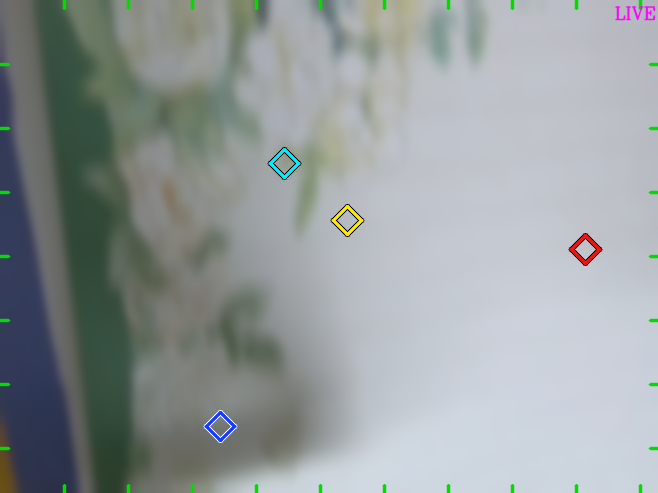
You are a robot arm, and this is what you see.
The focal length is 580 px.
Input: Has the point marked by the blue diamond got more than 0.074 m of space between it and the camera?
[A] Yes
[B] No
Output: [A] Yes
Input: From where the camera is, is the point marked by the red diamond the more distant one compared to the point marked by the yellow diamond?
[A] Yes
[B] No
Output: [A] Yes
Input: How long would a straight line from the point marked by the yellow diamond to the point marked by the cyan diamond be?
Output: 0.014 m
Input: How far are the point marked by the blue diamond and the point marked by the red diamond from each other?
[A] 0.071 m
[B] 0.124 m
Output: [A] 0.071 m
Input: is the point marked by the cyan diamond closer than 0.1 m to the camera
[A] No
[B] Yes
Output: [B] Yes
